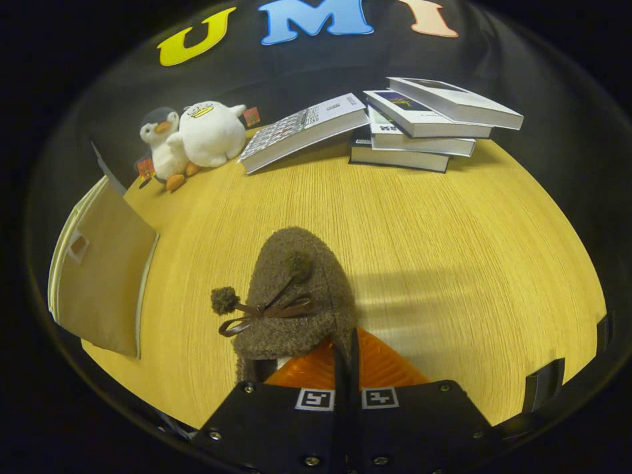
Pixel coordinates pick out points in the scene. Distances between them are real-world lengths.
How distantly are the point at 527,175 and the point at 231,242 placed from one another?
1.756ft

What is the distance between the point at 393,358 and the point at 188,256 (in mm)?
314

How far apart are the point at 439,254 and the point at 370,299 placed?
0.10 meters

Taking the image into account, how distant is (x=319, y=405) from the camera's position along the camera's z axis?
59 millimetres

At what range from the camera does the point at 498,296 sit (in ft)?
0.55

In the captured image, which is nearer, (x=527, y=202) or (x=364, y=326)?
(x=364, y=326)

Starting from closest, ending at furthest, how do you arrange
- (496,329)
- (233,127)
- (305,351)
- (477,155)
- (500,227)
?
(305,351) < (496,329) < (500,227) < (477,155) < (233,127)

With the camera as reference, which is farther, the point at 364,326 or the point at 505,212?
the point at 505,212

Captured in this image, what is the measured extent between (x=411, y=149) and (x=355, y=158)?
9.1cm

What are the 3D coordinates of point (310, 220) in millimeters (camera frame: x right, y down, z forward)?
(-8, -25, 280)

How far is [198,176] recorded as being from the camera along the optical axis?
0.43 metres

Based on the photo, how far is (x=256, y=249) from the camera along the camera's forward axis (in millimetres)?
273

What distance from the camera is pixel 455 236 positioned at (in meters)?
0.22

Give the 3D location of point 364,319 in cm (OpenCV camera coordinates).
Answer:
(4.5, 9.2, 19.4)

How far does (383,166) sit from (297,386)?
0.34m

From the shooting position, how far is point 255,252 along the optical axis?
270 millimetres

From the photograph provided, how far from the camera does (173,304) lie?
0.25 m

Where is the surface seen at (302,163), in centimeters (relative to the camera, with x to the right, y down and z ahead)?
(-2.7, -14.6, 35.8)

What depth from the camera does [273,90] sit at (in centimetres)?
48.8

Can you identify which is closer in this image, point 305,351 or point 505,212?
point 305,351

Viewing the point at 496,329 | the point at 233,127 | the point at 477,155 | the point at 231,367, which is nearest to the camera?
the point at 496,329

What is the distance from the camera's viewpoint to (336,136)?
15.48 inches

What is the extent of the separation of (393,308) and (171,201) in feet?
1.59
